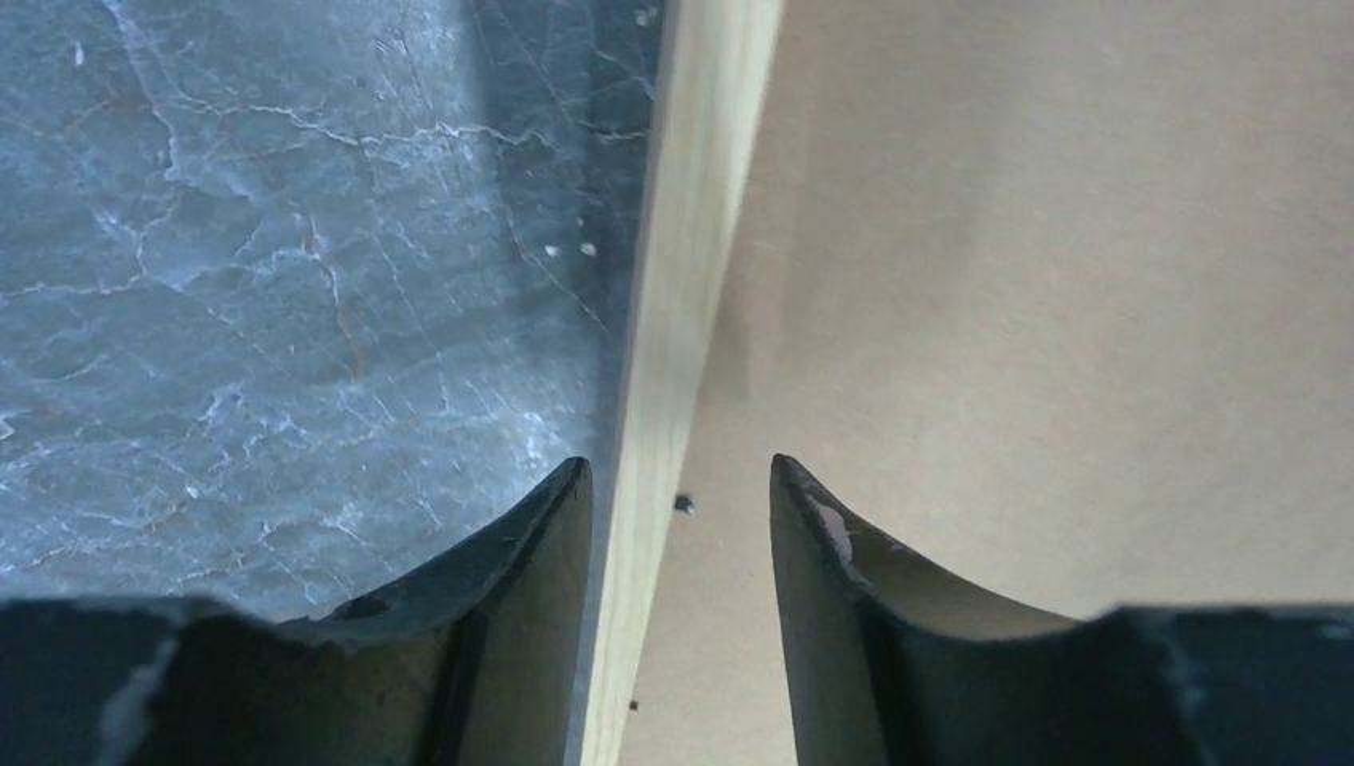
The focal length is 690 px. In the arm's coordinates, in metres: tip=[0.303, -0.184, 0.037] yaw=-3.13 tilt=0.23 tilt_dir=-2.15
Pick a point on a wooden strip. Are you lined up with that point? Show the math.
Wooden strip: pixel (674, 235)
Spot straight below the gripper: (670, 418)
Offset right in the image ≈ 0.002 m
Offset up in the image ≈ 0.047 m
Image right, in the arm's axes = (cos(yaw), sin(yaw)) = (cos(-3.13), sin(-3.13)) = (-1.000, -0.012)
Image up, in the arm's axes = (-sin(yaw), cos(yaw)) = (0.012, -1.000)
Move = offset right × image right + offset up × image up = 0.002 × (-1.000, -0.012) + 0.047 × (0.012, -1.000) = (-0.001, -0.047) m
Target = tip + move = (0.303, -0.184) + (-0.001, -0.047) = (0.302, -0.231) m
Distance to move = √((-0.001)² + (-0.047)²) = 0.047 m
Lined up (within 0.02 m)? 0.047 ≥ 0.02, so no
